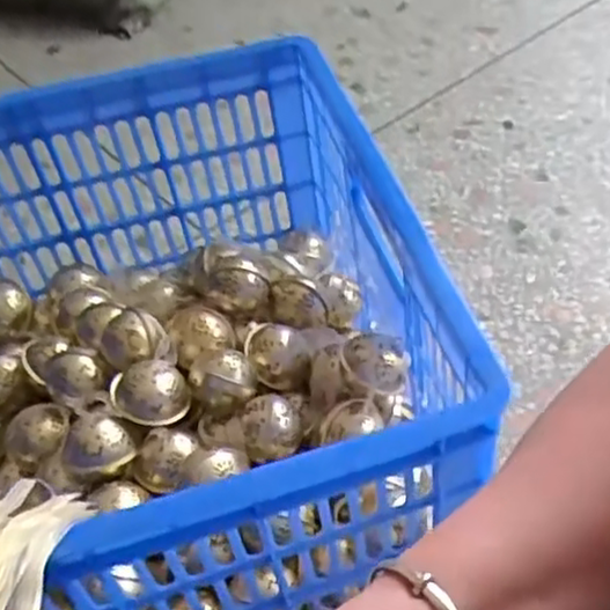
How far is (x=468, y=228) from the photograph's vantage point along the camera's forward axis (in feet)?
3.870

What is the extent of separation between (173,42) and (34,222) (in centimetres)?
89.1

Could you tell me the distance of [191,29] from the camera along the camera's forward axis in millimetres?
1623

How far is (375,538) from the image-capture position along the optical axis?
0.578 metres

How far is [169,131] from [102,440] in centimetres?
31.2

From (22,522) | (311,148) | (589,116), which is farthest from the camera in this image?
(589,116)

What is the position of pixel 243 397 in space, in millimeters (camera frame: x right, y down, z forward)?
(-48, 76, 679)

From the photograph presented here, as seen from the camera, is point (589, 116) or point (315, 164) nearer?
point (315, 164)

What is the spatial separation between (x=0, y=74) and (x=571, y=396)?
149.4 cm

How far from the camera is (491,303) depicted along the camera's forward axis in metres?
1.078

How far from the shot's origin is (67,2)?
5.663 ft

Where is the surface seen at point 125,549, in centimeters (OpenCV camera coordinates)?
(-9.8, 13.6, 46.6)

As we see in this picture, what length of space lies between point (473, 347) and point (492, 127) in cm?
90.5

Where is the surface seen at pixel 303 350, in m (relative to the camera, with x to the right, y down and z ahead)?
(0.000, 0.040, 0.727)

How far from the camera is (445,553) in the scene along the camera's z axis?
272mm

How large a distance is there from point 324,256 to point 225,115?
18.1cm

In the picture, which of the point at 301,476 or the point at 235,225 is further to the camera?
the point at 235,225

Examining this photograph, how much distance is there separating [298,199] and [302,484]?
47.5cm

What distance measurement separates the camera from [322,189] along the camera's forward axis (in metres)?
0.869

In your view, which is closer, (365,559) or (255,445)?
(365,559)

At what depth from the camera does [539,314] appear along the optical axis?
1.059 m

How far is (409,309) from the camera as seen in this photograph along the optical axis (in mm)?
625

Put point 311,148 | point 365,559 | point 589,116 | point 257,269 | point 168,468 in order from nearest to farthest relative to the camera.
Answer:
point 365,559 < point 168,468 < point 257,269 < point 311,148 < point 589,116
